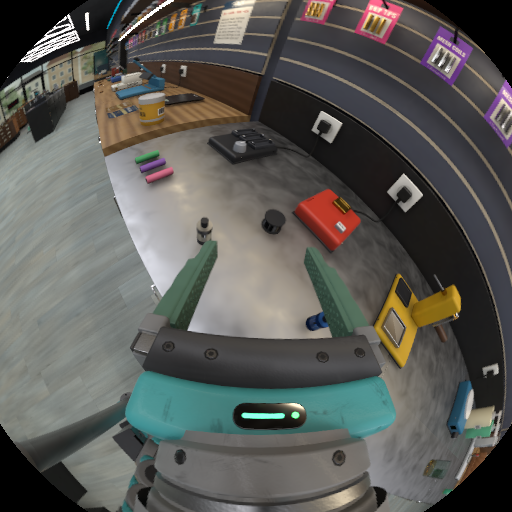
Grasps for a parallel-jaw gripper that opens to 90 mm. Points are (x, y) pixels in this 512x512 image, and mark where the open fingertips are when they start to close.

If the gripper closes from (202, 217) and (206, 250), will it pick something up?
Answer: Yes

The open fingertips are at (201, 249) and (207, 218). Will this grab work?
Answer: Yes

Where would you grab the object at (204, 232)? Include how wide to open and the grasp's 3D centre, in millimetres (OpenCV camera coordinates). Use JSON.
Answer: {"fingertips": [[190, 233], [218, 232]], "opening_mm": 46, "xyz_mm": [-83, -36, 287]}

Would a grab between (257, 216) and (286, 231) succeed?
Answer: Yes

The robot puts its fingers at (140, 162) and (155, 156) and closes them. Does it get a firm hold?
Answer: No

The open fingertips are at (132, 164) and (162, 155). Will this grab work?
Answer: Yes

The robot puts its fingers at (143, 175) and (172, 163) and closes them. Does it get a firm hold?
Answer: No

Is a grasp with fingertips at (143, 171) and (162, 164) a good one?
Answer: No

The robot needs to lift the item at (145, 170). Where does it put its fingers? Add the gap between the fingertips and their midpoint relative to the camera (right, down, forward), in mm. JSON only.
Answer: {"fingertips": [[138, 173], [167, 162]], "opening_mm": 78, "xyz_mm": [-245, -211, 359]}

